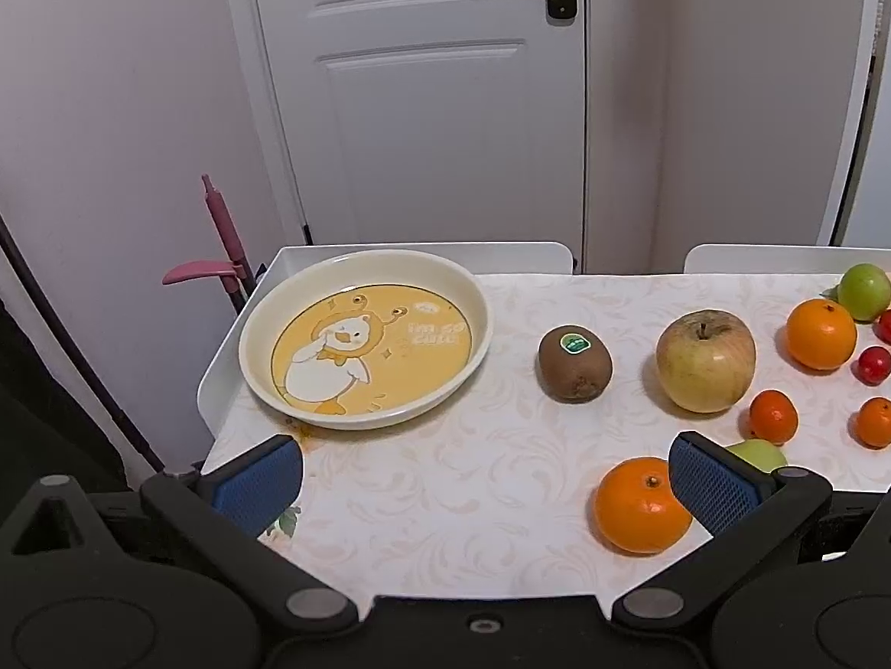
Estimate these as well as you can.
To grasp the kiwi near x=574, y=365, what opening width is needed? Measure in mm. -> 54 millimeters.
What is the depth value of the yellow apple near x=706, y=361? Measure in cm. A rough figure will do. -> 35 centimeters.
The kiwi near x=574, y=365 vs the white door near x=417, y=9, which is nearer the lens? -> The kiwi.
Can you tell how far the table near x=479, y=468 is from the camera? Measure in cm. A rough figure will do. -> 37 centimeters.
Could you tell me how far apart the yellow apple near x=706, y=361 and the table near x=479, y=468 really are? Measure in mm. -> 165 millimeters.
